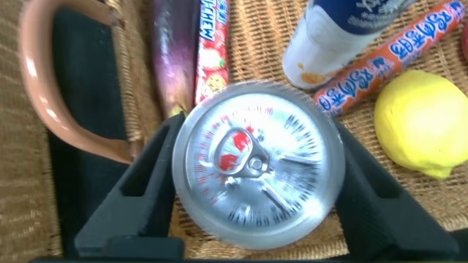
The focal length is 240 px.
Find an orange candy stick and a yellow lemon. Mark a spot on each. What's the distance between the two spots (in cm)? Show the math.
Orange candy stick: at (387, 58), depth ≈ 20.9 cm
Yellow lemon: at (425, 120), depth ≈ 17.8 cm
Gap across the image ≈ 5.7 cm
Depth gap = 20.9 − 17.8 = 3.1 cm
Distance = √(gap across the image² + depth gap²) = √(5.7² + 3.1²) = 6.5 cm
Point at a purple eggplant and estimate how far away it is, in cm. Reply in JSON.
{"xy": [172, 55], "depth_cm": 21.3}
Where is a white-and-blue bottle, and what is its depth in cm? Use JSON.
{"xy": [344, 37], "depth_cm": 13.9}
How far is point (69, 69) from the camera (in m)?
0.26
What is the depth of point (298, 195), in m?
0.08
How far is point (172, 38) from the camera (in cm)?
21.5
